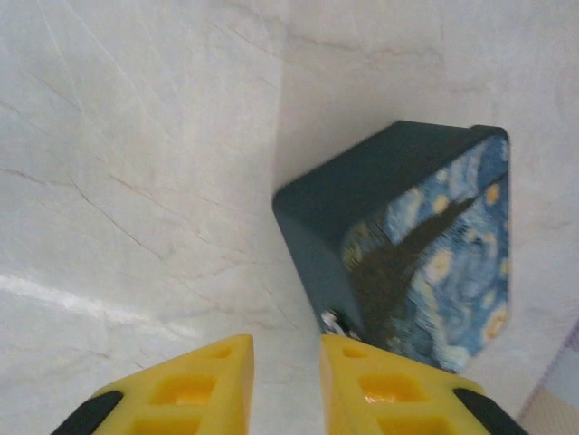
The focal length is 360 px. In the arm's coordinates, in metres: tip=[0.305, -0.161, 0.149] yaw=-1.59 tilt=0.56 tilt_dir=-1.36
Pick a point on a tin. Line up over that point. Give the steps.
Tin: pixel (407, 236)
Spot straight below the gripper: (163, 216)
Error right in the picture ≈ 0.105 m
Error up in the picture ≈ -0.006 m
Picture right, in the arm's axes = (cos(yaw), sin(yaw)) = (cos(-1.59), sin(-1.59)) = (-0.019, -1.000)
Picture up, in the arm's axes = (-sin(yaw), cos(yaw)) = (1.000, -0.019)
Move = error right × picture right + error up × picture up = 0.105 × (-0.019, -1.000) + (-0.006) × (1.000, -0.019) = (-0.008, -0.105) m
New position = tip + move = (0.305, -0.161) + (-0.008, -0.105) = (0.297, -0.266) m
Length of the move = √((-0.008)² + (-0.105)²) = 0.105 m
Already lined up (within 0.02 m)? 0.105 ≥ 0.02, so no
